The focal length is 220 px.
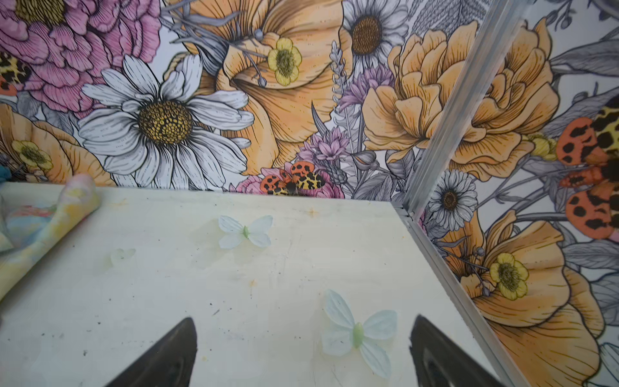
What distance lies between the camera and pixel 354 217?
18.43 inches

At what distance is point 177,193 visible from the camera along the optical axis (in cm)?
46.5

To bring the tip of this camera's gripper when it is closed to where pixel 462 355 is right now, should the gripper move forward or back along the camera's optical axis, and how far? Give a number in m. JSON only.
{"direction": "back", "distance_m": 0.024}

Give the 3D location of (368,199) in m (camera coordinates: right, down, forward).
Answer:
(0.169, -0.013, 0.564)

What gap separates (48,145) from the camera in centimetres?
43.1

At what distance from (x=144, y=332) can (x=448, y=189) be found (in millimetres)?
571

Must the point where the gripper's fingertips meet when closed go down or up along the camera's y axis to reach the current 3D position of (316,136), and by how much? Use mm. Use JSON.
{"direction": "up", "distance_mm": 186}

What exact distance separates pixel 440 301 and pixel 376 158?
0.961 feet

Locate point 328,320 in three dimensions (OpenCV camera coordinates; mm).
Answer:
(33, 146, 292)

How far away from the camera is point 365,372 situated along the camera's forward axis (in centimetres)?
25.1

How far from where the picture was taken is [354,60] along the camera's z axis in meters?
0.385

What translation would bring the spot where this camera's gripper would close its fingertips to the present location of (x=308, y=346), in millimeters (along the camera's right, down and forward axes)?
(8, 112, 171)

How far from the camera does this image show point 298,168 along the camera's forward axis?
1.630ft

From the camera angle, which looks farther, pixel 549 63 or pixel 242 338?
pixel 549 63

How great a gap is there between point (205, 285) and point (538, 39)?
1.923 ft

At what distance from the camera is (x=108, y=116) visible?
41.0 centimetres

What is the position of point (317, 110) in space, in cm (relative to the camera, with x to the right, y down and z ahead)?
(2.7, -17.5, 42.9)

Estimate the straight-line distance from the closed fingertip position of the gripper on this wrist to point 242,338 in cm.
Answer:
21.1

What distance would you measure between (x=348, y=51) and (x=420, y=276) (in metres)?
0.384

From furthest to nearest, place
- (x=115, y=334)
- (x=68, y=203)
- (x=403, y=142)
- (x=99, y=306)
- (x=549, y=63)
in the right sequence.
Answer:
(x=403, y=142), (x=68, y=203), (x=549, y=63), (x=99, y=306), (x=115, y=334)

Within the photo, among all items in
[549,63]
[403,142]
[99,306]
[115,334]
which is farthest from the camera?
[403,142]

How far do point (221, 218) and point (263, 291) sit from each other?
0.549 feet

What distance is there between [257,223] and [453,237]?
0.404 metres

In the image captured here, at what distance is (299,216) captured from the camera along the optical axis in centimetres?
45.2

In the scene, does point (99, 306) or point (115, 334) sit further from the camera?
point (99, 306)

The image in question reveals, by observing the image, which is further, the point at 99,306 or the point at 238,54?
the point at 238,54

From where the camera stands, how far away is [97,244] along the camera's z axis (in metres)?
0.342
